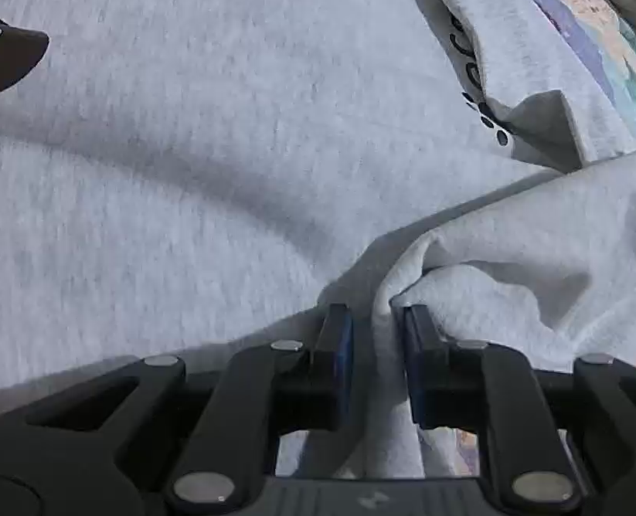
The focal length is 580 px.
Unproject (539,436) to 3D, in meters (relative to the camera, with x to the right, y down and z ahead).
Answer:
(0.029, 0.025, 0.071)

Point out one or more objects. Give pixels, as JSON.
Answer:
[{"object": "light grey sweatshirt", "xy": [92, 56]}, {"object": "floral bedspread", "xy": [586, 2]}]

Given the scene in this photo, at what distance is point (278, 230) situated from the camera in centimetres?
15.3

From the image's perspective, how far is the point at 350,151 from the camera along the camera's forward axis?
0.541ft

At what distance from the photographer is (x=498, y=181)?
0.19m

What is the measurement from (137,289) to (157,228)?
1.6cm

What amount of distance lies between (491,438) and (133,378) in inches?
2.24

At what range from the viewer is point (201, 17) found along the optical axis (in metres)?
0.17

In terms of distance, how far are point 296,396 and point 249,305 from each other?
47 millimetres

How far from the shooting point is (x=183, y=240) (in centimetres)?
13.6

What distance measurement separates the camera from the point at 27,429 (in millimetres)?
70

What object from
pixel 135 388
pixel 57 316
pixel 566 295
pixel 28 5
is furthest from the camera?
pixel 566 295

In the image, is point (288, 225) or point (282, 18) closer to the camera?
point (288, 225)

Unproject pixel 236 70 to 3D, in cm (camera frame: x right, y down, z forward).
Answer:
(-2.5, -5.6, 16.7)

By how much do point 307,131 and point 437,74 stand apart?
3.76 inches

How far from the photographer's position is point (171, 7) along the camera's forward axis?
163 millimetres

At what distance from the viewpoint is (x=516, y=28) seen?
10.68 inches

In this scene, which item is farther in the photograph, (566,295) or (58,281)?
(566,295)
